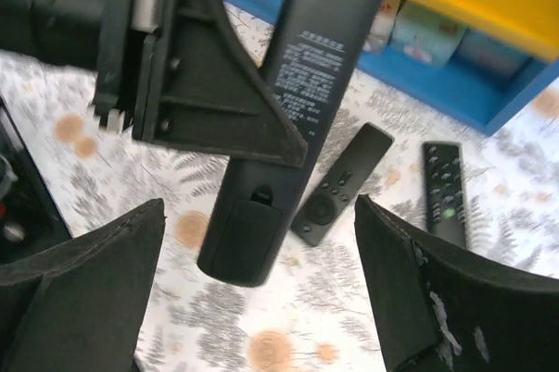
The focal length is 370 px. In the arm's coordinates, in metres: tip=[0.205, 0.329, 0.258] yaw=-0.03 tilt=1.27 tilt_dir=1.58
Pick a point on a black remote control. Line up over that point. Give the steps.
Black remote control: pixel (341, 184)
Where the gripper would land: (275, 236)
Offset right in the image ≈ 0.054 m
Offset up in the image ≈ 0.086 m
Image right, in the arm's axes = (cos(yaw), sin(yaw)) = (cos(-0.03), sin(-0.03)) = (1.000, -0.030)
Image up, in the arm's axes = (-sin(yaw), cos(yaw)) = (0.030, 1.000)
Move = offset right * image right + offset up * image up = 0.054 * (1.000, -0.030) + 0.086 * (0.030, 1.000) = (0.057, 0.084) m
New position = tip + move = (0.205, 0.329) + (0.057, 0.084) = (0.262, 0.413) m
Distance to move = sqrt(0.057^2 + 0.084^2) = 0.102 m
Lined up to begin with (within 0.02 m)? 0.102 >= 0.02, so no
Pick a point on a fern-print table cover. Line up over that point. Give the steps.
Fern-print table cover: pixel (300, 327)
Where the gripper would land: (275, 236)
Offset right in the image ≈ 0.006 m
Offset up in the image ≈ -0.053 m
Image right, in the arm's axes = (cos(yaw), sin(yaw)) = (cos(-0.03), sin(-0.03)) = (1.000, -0.030)
Image up, in the arm's axes = (-sin(yaw), cos(yaw)) = (0.030, 1.000)
Move = offset right * image right + offset up * image up = 0.006 * (1.000, -0.030) + (-0.053) * (0.030, 1.000) = (0.004, -0.053) m
New position = tip + move = (0.205, 0.329) + (0.004, -0.053) = (0.209, 0.276) m
Distance to move = sqrt(0.004^2 + (-0.053)^2) = 0.053 m
Lined up to begin with (within 0.02 m)? 0.053 >= 0.02, so no
